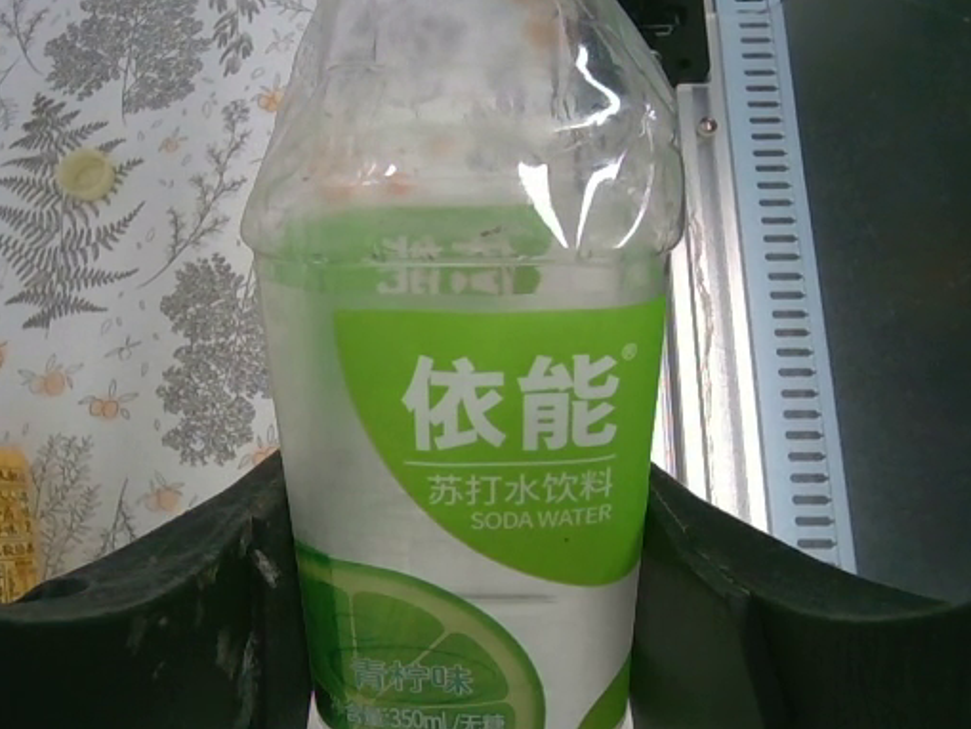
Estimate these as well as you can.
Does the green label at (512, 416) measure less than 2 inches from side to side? Yes.
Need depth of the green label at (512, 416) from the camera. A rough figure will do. 4 inches.
